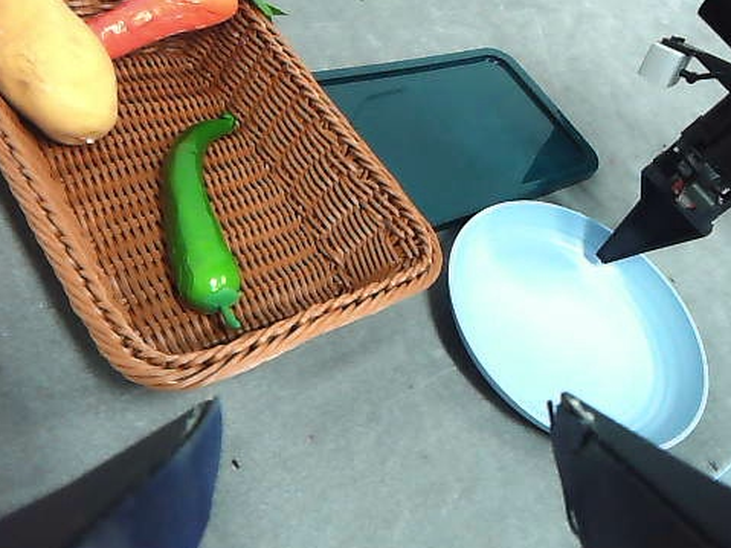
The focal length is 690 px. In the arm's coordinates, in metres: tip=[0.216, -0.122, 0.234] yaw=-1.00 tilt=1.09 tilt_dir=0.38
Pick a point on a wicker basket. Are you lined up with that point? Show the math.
Wicker basket: at (350, 270)
Spot straight below the gripper: below the image
Error right in the image ≈ 0.042 m
Error up in the image ≈ 0.210 m
Image right, in the arm's axes = (cos(yaw), sin(yaw)) = (cos(-1.00), sin(-1.00)) = (0.540, -0.841)
Image up, in the arm's axes = (-sin(yaw), cos(yaw)) = (0.841, 0.540)
Move = error right × image right + error up × image up = 0.042 × (0.540, -0.841) + 0.210 × (0.841, 0.540) = (0.199, 0.078) m
New position = tip + move = (0.216, -0.122) + (0.199, 0.078) = (0.415, -0.044) m
Length of the move = √(0.199² + 0.078²) = 0.214 m
Lined up (within 0.02 m)? 0.214 ≥ 0.02, so no
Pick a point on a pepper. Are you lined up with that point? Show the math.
Pepper: at (197, 225)
Spot straight below the gripper: below the image
Error right in the image ≈ -0.049 m
Error up in the image ≈ 0.196 m
Image right, in the arm's axes = (cos(yaw), sin(yaw)) = (cos(-1.00), sin(-1.00)) = (0.540, -0.841)
Image up, in the arm's axes = (-sin(yaw), cos(yaw)) = (0.841, 0.540)
Move = error right × image right + error up × image up = -0.049 × (0.540, -0.841) + 0.196 × (0.841, 0.540) = (0.138, 0.147) m
New position = tip + move = (0.216, -0.122) + (0.138, 0.147) = (0.354, 0.025) m
Length of the move = √(0.138² + 0.147²) = 0.202 m
Lined up (within 0.02 m)? 0.202 ≥ 0.02, so no
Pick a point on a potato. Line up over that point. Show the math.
Potato: at (45, 61)
Spot straight below the gripper: below the image
Error right in the image ≈ -0.141 m
Error up in the image ≈ 0.254 m
Image right, in the arm's axes = (cos(yaw), sin(yaw)) = (cos(-1.00), sin(-1.00)) = (0.540, -0.841)
Image up, in the arm's axes = (-sin(yaw), cos(yaw)) = (0.841, 0.540)
Move = error right × image right + error up × image up = -0.141 × (0.540, -0.841) + 0.254 × (0.841, 0.540) = (0.137, 0.256) m
New position = tip + move = (0.216, -0.122) + (0.137, 0.256) = (0.353, 0.134) m
Length of the move = √(0.137² + 0.256²) = 0.290 m
Already lined up (within 0.02 m)? 0.290 ≥ 0.02, so no
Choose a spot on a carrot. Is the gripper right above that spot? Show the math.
Carrot: at (162, 6)
Spot straight below the gripper: below the image
Error right in the image ≈ -0.099 m
Error up in the image ≈ 0.346 m
Image right, in the arm's axes = (cos(yaw), sin(yaw)) = (cos(-1.00), sin(-1.00)) = (0.540, -0.841)
Image up, in the arm's axes = (-sin(yaw), cos(yaw)) = (0.841, 0.540)
Move = error right × image right + error up × image up = -0.099 × (0.540, -0.841) + 0.346 × (0.841, 0.540) = (0.238, 0.270) m
New position = tip + move = (0.216, -0.122) + (0.238, 0.270) = (0.454, 0.148) m
Length of the move = √(0.238² + 0.270²) = 0.360 m
Lined up (within 0.02 m)? 0.360 ≥ 0.02, so no
